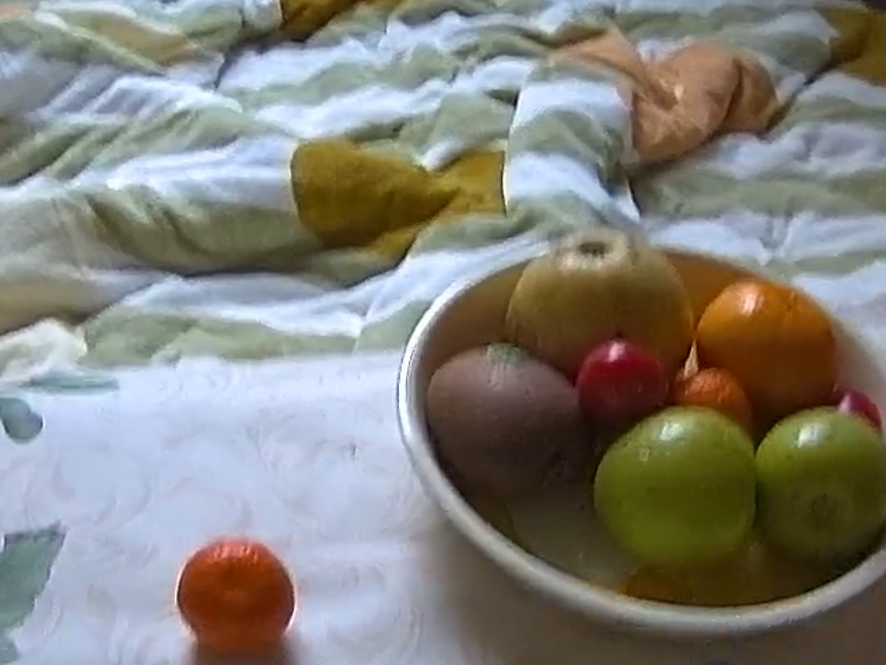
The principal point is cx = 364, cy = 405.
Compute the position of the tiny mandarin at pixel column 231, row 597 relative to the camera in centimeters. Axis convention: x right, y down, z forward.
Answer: (-3.8, 4.8, 31.8)
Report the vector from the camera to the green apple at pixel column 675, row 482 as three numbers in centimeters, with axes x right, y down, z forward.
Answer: (10.1, 1.3, 32.0)
